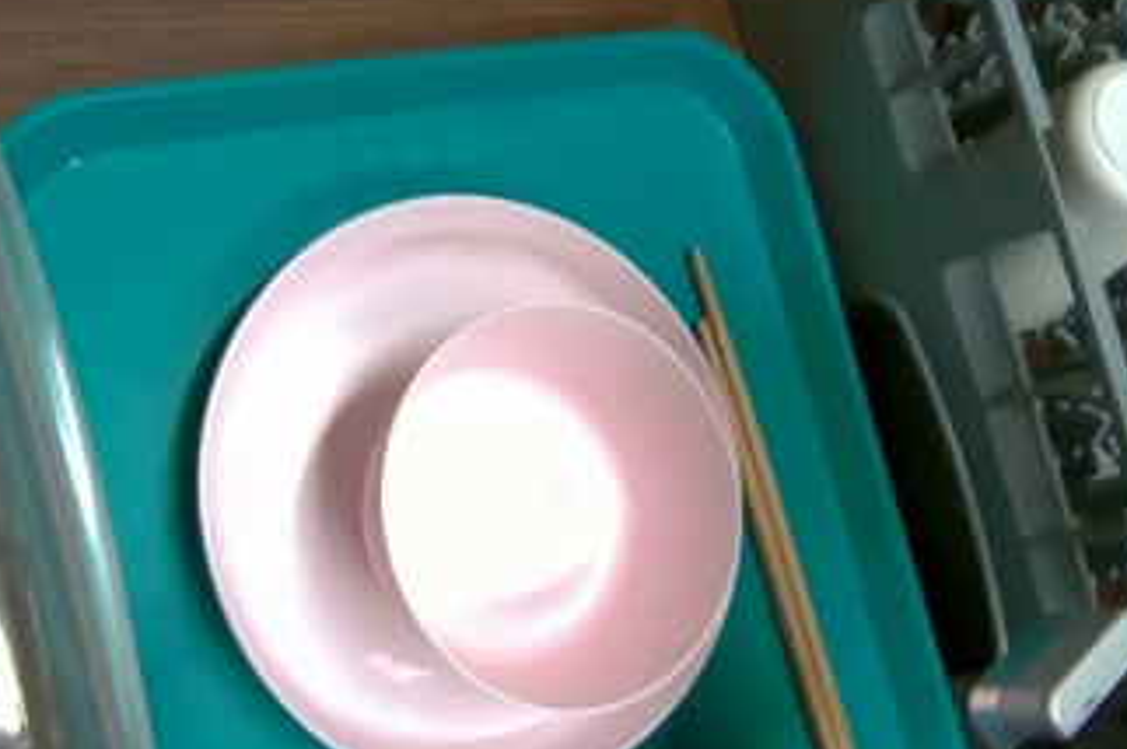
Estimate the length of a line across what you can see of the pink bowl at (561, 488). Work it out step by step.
Physical size ≈ 12.2 cm
Opposite edges: (560, 302), (560, 708)
Size in the image = 708 − 302 = 406 px
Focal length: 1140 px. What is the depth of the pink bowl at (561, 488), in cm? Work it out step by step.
Distance from the camera = focal length × physical size / size in the image = 1140 × 12.2 / 406 = 34.3 cm
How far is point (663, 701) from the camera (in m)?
0.365
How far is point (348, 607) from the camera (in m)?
0.342
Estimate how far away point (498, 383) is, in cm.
37.0
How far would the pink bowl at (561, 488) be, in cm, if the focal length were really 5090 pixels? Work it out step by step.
Distance from the camera = focal length × physical size / size in the image = 5090 × 12.2 / 406 = 153.0 cm
